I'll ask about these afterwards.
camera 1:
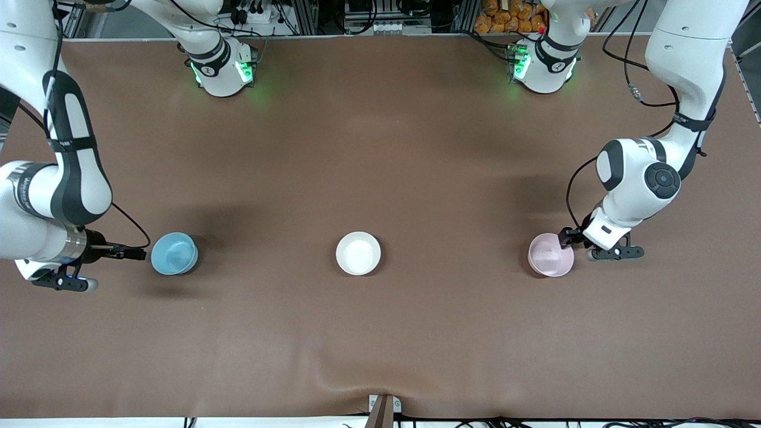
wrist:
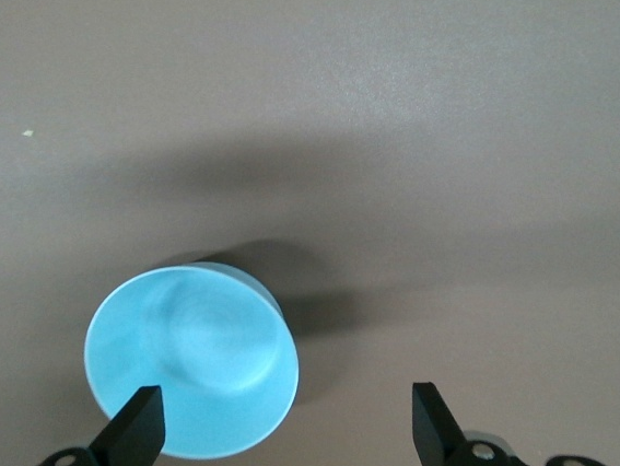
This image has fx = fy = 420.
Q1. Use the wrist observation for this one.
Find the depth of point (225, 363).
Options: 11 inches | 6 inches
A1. 11 inches

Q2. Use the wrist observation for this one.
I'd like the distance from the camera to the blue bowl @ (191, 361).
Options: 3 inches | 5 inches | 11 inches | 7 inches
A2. 11 inches

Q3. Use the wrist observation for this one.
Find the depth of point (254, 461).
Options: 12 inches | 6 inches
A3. 12 inches

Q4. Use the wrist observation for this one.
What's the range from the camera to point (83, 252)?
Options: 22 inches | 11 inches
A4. 11 inches

